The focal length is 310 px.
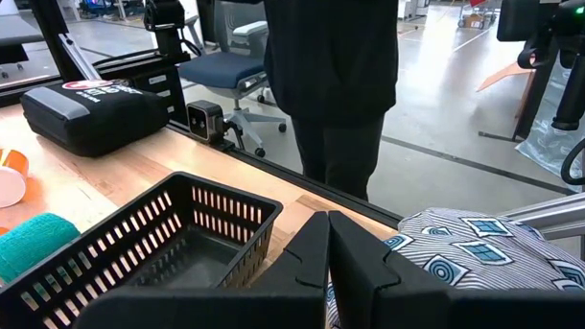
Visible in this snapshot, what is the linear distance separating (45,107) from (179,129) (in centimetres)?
16.5

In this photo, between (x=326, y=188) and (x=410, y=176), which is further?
(x=410, y=176)

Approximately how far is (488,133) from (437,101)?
58.5 centimetres

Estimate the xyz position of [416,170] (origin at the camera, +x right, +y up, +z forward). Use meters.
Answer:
(0.691, -0.032, 1.708)

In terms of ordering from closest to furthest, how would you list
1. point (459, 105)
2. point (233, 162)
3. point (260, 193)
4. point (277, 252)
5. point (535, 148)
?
1. point (277, 252)
2. point (260, 193)
3. point (233, 162)
4. point (535, 148)
5. point (459, 105)

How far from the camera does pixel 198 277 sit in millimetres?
246

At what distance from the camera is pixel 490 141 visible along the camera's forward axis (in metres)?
1.952

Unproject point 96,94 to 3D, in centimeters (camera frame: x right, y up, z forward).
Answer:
(-26.9, 9.6, 43.0)

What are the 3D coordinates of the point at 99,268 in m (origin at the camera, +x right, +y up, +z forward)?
(-0.137, -0.073, 0.220)

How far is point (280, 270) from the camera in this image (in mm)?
64

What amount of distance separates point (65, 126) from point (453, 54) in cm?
404.5

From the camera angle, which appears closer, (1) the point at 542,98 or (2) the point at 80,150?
(2) the point at 80,150

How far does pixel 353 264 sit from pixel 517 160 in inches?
84.14

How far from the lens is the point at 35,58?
2.836 feet

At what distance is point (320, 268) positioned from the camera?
6.5 cm

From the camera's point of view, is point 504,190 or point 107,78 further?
point 504,190

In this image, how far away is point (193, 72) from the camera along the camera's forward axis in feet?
6.352

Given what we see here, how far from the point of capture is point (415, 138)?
6.579ft

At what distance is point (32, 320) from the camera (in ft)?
0.617

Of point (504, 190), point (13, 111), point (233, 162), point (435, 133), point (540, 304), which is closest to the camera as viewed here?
point (540, 304)

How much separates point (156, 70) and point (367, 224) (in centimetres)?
72.1

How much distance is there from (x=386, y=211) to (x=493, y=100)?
108.97 inches

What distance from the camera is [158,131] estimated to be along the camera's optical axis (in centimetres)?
46.6
